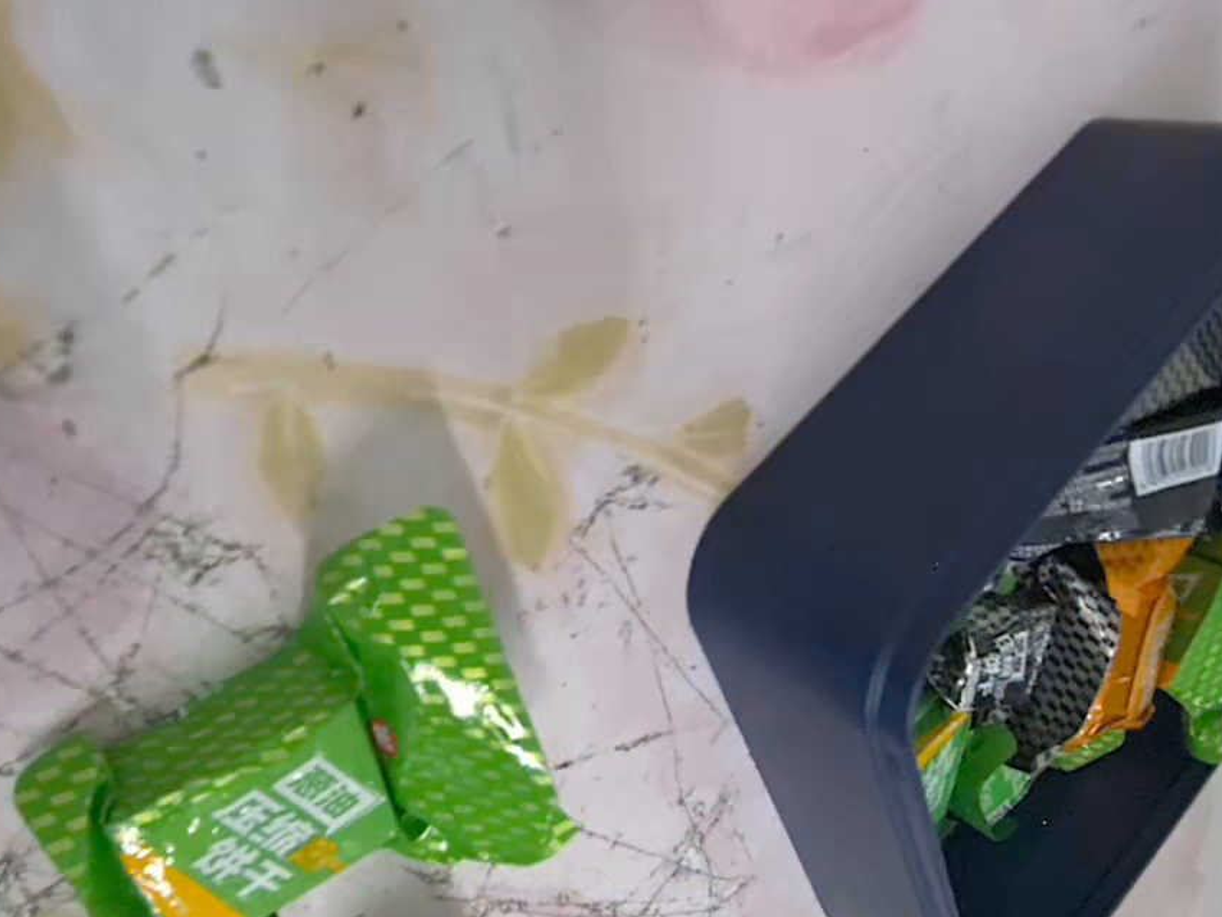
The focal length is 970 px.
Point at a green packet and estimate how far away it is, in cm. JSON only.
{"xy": [360, 744], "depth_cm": 16.3}
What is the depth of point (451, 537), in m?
0.158
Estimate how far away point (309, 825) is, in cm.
16.4
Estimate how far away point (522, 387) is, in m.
0.183
